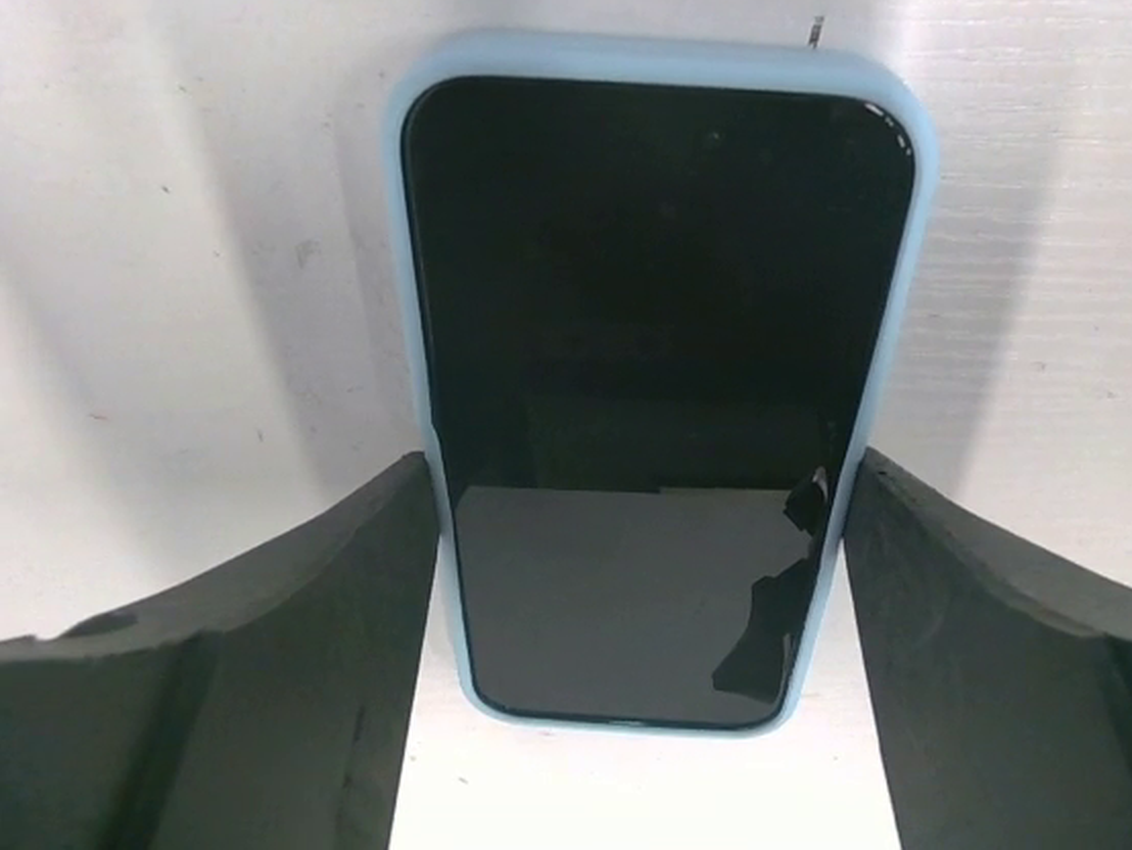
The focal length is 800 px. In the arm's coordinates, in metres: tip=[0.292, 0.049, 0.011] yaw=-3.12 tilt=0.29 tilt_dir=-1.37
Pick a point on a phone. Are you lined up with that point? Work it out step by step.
Phone: at (650, 278)
Where the gripper would land: (644, 464)
Offset right in the picture ~ 0.002 m
Offset up in the picture ~ 0.045 m
Picture right, in the arm's axes = (cos(yaw), sin(yaw)) = (cos(-3.12), sin(-3.12)) = (-1.000, -0.022)
Picture up, in the arm's axes = (-sin(yaw), cos(yaw)) = (0.022, -1.000)
Move = offset right * picture right + offset up * picture up = 0.002 * (-1.000, -0.022) + 0.045 * (0.022, -1.000) = (-0.001, -0.045) m
Target = tip + move = (0.292, 0.049) + (-0.001, -0.045) = (0.291, 0.004) m
Distance to move = sqrt((-0.001)**2 + (-0.045)**2) = 0.045 m
Lined up (within 0.02 m)? 0.045 >= 0.02, so no
